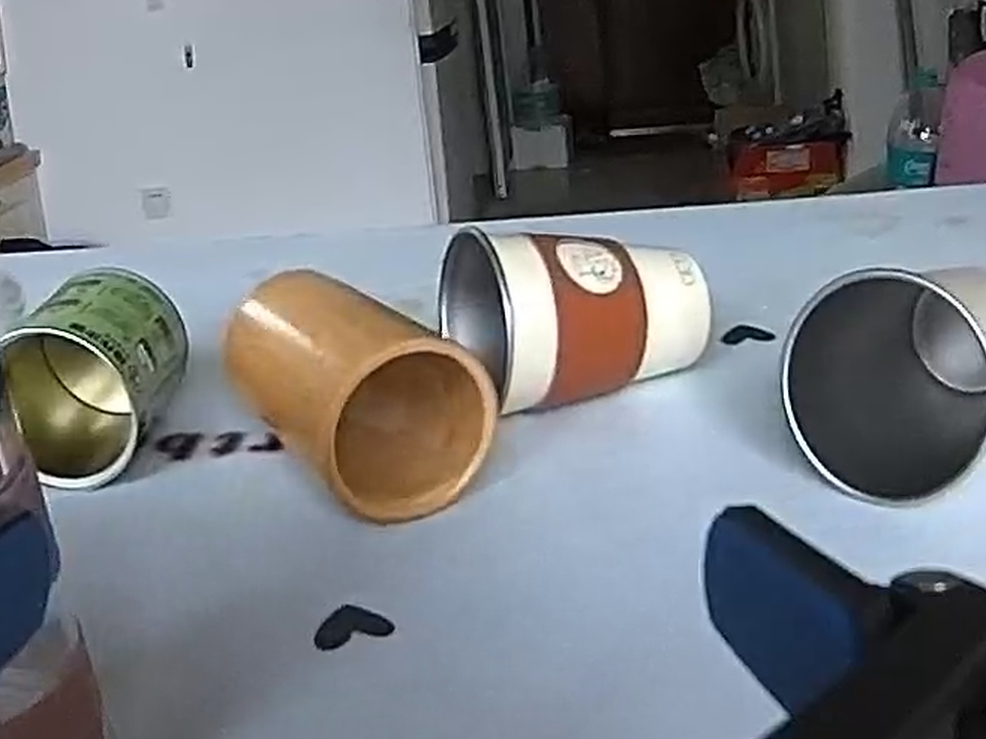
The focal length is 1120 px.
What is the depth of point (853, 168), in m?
2.55
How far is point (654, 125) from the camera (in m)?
4.54
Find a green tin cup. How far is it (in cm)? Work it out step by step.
Location: (101, 356)
Edges: (34, 311), (146, 434)
Apparent size = sqrt((146 - 34)^2 + (434 - 311)^2) = 166 px
Physical size ≈ 6.9 cm
Distance = focal length * physical size / apparent size = 1120 * 6.9 / 166 = 46.6 cm
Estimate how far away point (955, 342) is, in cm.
41.9
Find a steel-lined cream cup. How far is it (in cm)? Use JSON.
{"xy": [567, 323], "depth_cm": 44.6}
